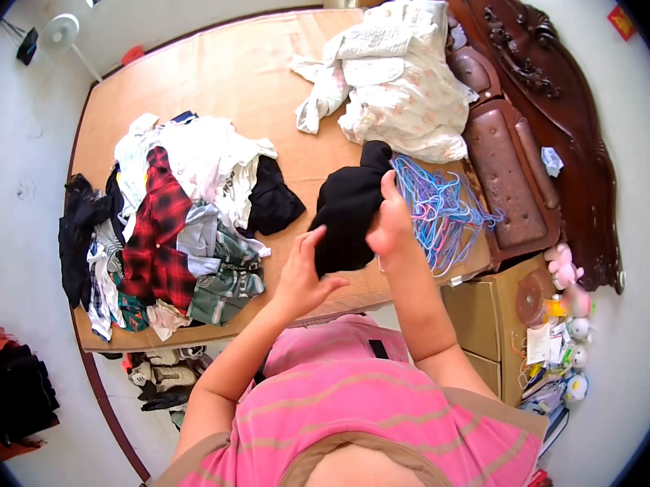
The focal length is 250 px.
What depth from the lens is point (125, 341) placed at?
0.736 metres

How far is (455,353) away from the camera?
0.324 meters

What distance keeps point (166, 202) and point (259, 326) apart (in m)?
0.619

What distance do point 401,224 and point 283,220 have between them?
24.47 inches

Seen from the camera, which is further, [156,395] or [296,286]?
[156,395]

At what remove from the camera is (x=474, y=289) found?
3.082 ft

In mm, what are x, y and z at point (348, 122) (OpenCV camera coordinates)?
(98, -484, 916)

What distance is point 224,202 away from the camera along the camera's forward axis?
2.772 ft

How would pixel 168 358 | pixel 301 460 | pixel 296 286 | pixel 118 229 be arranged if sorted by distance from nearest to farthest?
pixel 301 460 < pixel 296 286 < pixel 118 229 < pixel 168 358

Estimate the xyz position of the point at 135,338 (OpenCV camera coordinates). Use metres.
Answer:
(-0.759, 0.389, 0.742)

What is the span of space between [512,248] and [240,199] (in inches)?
44.96

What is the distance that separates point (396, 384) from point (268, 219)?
698 millimetres

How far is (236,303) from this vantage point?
2.670 feet

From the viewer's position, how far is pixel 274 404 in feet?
0.812

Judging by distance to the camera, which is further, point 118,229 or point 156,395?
point 156,395

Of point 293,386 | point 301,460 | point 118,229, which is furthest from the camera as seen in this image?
point 118,229

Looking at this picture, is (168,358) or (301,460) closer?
(301,460)

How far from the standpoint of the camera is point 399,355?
431 mm

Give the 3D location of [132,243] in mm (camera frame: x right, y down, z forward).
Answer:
(-617, 2, 632)

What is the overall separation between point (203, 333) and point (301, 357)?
0.574 m

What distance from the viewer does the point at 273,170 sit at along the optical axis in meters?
0.894

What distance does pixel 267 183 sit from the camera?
0.872 meters

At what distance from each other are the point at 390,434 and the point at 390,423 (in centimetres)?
1.5
